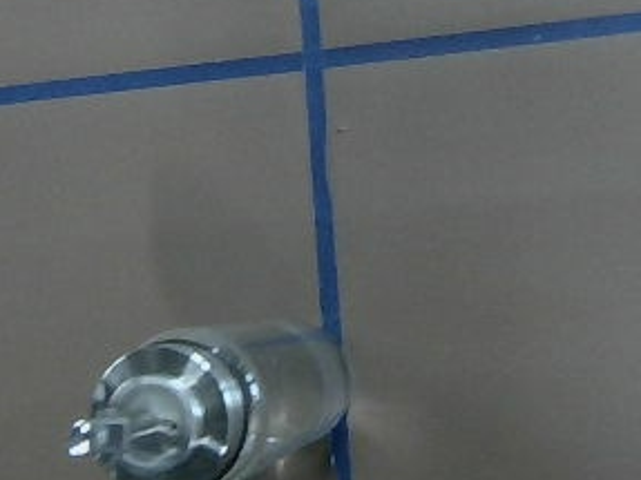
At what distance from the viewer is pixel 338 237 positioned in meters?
0.51

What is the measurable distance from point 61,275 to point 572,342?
0.26m

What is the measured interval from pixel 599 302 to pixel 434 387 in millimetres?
88

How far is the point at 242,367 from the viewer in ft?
1.22

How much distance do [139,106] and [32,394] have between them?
6.15 inches

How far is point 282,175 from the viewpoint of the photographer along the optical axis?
0.52m

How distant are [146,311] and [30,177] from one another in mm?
95

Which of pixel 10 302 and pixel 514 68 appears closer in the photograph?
pixel 514 68

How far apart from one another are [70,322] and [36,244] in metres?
0.04

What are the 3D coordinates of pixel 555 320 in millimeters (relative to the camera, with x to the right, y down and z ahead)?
(111, 38, 489)

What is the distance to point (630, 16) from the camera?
0.48m

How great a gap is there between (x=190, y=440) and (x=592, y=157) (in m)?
0.24

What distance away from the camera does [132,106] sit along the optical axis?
538mm

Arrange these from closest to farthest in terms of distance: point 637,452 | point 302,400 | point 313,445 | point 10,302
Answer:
point 302,400 < point 637,452 < point 313,445 < point 10,302

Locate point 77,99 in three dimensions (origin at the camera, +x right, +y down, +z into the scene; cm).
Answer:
(-12.8, -7.4, 54.5)

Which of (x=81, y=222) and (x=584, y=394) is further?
(x=81, y=222)

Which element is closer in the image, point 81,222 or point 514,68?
point 514,68

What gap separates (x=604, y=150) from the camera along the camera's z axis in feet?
1.60

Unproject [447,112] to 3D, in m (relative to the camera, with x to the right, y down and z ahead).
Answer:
(0.063, -0.063, 0.503)

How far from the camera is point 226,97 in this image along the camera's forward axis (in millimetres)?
528

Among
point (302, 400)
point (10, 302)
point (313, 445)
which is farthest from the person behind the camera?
point (10, 302)

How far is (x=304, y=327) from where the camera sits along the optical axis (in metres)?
0.50

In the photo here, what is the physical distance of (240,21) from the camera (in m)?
0.53
